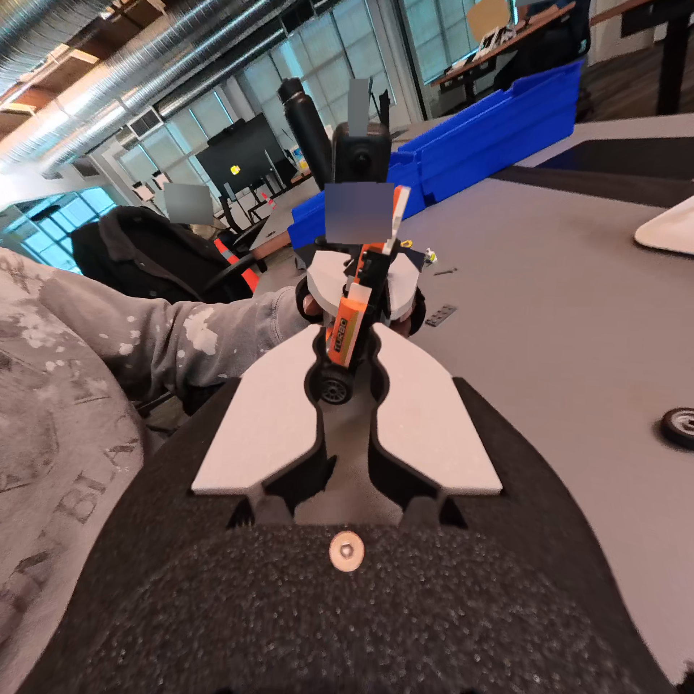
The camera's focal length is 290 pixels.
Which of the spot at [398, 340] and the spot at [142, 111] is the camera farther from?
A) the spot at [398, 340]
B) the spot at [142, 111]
B)
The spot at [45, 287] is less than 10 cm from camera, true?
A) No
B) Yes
A)
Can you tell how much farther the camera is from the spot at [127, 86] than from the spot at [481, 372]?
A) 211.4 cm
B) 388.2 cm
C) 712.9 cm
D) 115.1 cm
B)
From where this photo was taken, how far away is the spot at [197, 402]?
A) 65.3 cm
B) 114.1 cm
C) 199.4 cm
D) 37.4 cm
D)
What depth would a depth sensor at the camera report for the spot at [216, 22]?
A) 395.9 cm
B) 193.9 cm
A)
